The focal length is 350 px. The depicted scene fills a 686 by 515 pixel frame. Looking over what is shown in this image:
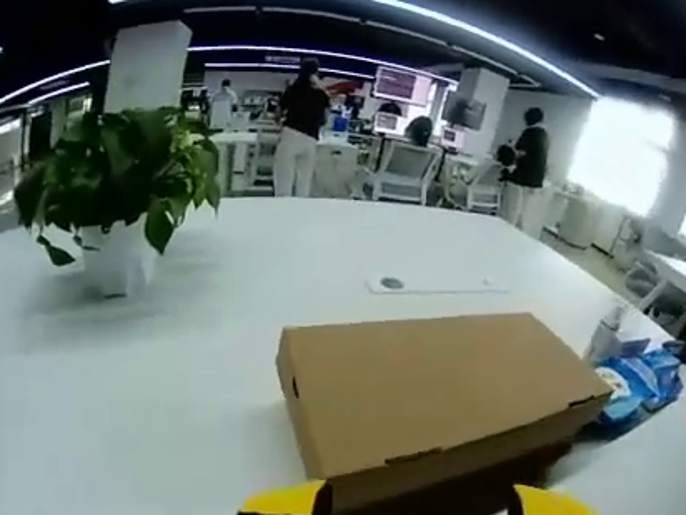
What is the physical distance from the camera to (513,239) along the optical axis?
1040 millimetres

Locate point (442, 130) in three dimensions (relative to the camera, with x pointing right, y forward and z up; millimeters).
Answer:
(995, 3533, 1407)

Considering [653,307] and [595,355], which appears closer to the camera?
[595,355]

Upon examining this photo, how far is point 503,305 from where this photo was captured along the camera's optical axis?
1.957ft

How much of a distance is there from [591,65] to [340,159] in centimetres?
374.2

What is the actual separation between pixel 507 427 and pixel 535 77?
6005 millimetres

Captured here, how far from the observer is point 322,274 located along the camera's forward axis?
0.628 m

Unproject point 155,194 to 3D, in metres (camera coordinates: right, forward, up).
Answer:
(-0.271, 0.448, 0.100)

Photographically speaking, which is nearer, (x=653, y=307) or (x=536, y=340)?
(x=536, y=340)

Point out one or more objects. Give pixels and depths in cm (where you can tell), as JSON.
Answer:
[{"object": "cardboard shoe box", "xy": [430, 400], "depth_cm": 24.0}, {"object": "potted plant", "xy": [114, 200]}, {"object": "white round table", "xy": [55, 392]}]

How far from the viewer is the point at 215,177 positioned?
55.8 centimetres

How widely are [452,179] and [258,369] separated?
335.2 cm

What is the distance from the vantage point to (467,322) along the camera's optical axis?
34.4 cm

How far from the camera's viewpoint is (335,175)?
3.099 meters

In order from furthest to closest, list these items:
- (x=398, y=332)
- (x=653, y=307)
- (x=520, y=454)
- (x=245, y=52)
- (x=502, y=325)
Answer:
(x=245, y=52) > (x=653, y=307) > (x=502, y=325) > (x=398, y=332) > (x=520, y=454)

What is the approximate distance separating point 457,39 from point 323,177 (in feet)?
10.589

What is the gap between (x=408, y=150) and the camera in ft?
8.793

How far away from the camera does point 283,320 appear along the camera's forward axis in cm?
48.0
